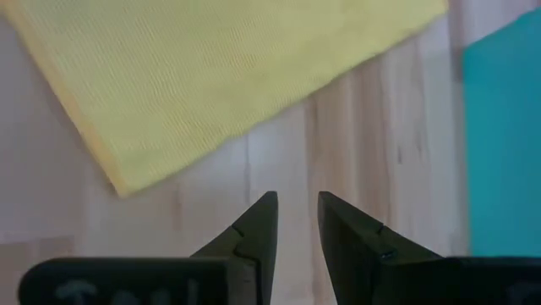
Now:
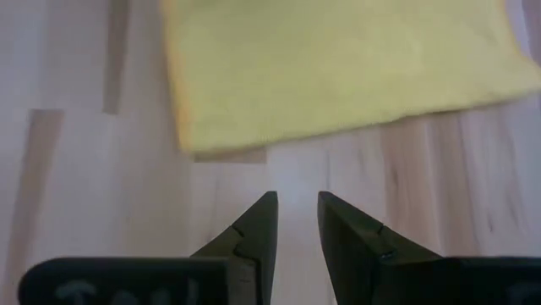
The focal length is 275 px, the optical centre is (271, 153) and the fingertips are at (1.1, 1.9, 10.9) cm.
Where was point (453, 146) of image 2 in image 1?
[372, 90]
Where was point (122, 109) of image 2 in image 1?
out of view
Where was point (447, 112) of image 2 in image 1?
[368, 60]
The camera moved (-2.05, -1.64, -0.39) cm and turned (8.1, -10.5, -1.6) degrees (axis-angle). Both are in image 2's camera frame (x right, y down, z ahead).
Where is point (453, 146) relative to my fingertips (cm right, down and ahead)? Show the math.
Match in image 1: (372, 90)
Lens distortion: small, but the parallax is too slight for a reliable depth
Depth by eye ≈ 22.1 cm
Right of the camera ≈ 14.8 cm
Down from the camera ≈ -0.6 cm
Offset = (right, down, depth) − fingertips = (14.8, -0.6, 22.1) − (1.1, 1.9, 10.9) = (13.7, -2.5, 11.2) cm
If I closed now, would that point be between the fingertips? no
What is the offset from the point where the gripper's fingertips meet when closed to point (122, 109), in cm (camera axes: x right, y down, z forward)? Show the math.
Match in image 1: out of view, so can't triangulate
Depth by eye ≈ 16.3 cm
Right of the camera = (x − centre x) × depth / focal length = (122 − 271) × 16.3 / 275 = -8.8 cm
Down from the camera = (y − centre y) × depth / focal length = (109 − 153) × 16.3 / 275 = -2.6 cm
Offset = (right, down, depth) − fingertips = (-8.8, -2.6, 16.3) − (1.1, 1.9, 10.9) = (-9.9, -4.5, 5.4) cm
If I closed now, would that point be between the fingertips? no
